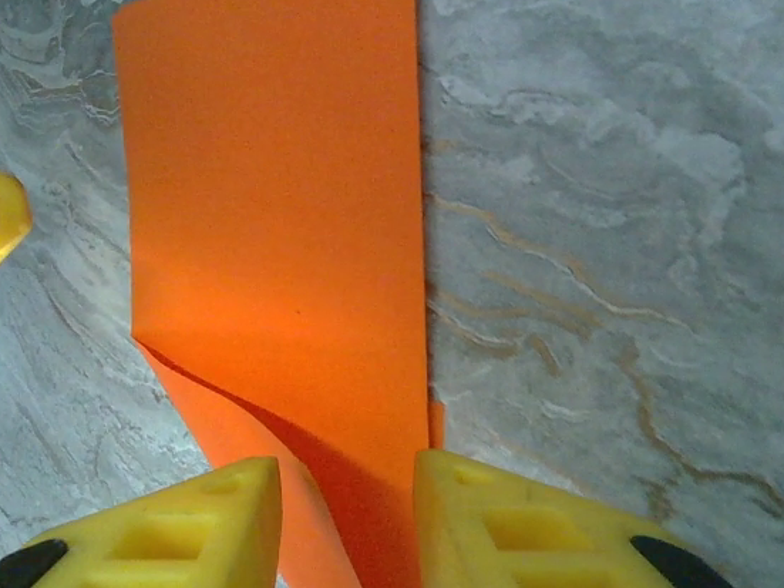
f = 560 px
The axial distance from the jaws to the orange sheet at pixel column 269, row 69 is 70 millimeters.
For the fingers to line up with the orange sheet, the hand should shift 18 millimeters left.
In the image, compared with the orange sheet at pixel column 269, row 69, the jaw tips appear lower.
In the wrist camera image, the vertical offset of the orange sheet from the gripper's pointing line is 59 millimeters up.
